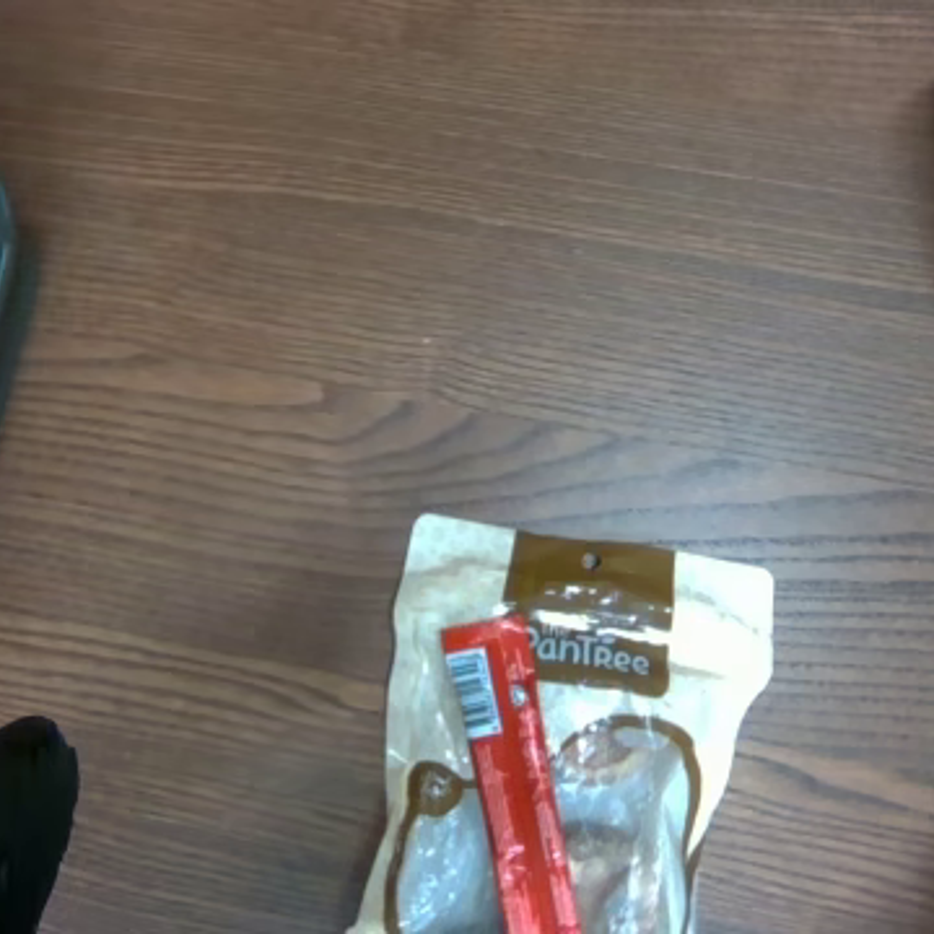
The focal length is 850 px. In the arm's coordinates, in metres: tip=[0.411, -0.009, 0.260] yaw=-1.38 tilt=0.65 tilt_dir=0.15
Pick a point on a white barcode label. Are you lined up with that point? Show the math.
White barcode label: pixel (465, 662)
Going straight down, the gripper lands at: (484, 676)
Gap right in the picture ≈ -0.007 m
Gap up in the picture ≈ 0.004 m
Picture right, in the arm's axes = (cos(yaw), sin(yaw)) = (cos(-1.38), sin(-1.38)) = (0.190, -0.982)
Picture up, in the arm's axes = (-sin(yaw), cos(yaw)) = (0.982, 0.190)
Move = gap right * picture right + gap up * picture up = -0.007 * (0.190, -0.982) + 0.004 * (0.982, 0.190) = (0.003, 0.008) m
New position = tip + move = (0.411, -0.009) + (0.003, 0.008) = (0.414, -0.001) m
Length of the move = sqrt(0.003^2 + 0.008^2) = 0.009 m
Lined up (within 0.02 m)? 0.009 < 0.02, so yes
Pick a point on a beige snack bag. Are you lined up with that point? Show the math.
Beige snack bag: pixel (649, 618)
Going straight down, the gripper lands at: (484, 676)
Gap right in the picture ≈ 0.068 m
Gap up in the picture ≈ 0.023 m
Picture right, in the arm's axes = (cos(yaw), sin(yaw)) = (cos(-1.38), sin(-1.38)) = (0.190, -0.982)
Picture up, in the arm's axes = (-sin(yaw), cos(yaw)) = (0.982, 0.190)
Move = gap right * picture right + gap up * picture up = 0.068 * (0.190, -0.982) + 0.023 * (0.982, 0.190) = (0.036, -0.062) m
New position = tip + move = (0.411, -0.009) + (0.036, -0.062) = (0.447, -0.071) m
Length of the move = sqrt(0.036^2 + (-0.062)^2) = 0.072 m
Lined up (within 0.02 m)? 0.072 >= 0.02, so no
